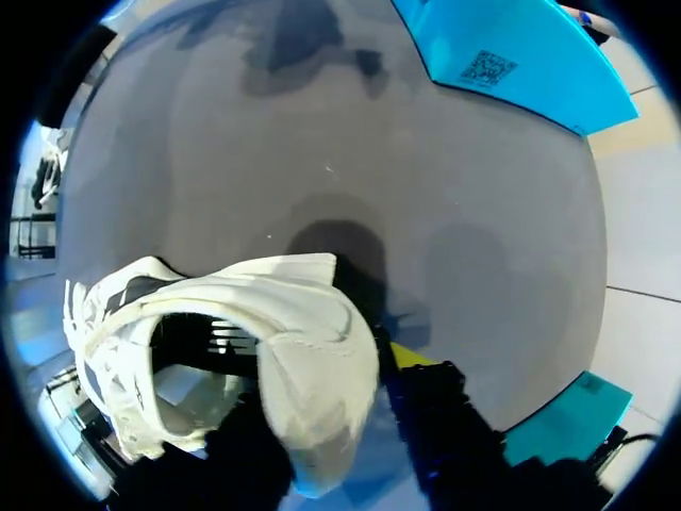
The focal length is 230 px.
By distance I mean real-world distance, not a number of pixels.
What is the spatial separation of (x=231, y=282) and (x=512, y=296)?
0.212m

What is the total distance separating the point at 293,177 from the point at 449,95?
0.521ft

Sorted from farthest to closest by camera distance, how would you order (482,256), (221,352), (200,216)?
1. (482,256)
2. (200,216)
3. (221,352)

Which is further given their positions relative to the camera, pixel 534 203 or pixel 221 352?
pixel 534 203

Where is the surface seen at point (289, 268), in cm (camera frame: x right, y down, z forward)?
(-4.1, 0.4, 13.5)

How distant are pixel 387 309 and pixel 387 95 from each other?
0.556ft

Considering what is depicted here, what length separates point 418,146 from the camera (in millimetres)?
150

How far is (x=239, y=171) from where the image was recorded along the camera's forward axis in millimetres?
139

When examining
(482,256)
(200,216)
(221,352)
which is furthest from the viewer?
(482,256)

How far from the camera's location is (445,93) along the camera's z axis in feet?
0.488

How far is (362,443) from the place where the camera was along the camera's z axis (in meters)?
0.163

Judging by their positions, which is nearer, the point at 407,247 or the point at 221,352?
the point at 221,352

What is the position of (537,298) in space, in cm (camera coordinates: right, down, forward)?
(18.6, 3.8, 17.1)

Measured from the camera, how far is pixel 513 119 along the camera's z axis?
0.514ft

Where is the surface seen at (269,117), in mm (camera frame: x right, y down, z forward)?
(-66, -111, 138)

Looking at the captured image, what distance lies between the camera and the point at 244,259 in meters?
0.144

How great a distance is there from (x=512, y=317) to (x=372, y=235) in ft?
0.502

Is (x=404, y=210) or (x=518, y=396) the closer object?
(x=404, y=210)

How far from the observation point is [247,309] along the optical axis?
0.214 feet

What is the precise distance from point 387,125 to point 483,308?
0.544 feet

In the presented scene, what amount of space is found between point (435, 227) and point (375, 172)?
5.8 cm

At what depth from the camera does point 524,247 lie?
165 millimetres

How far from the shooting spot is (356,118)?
0.144m
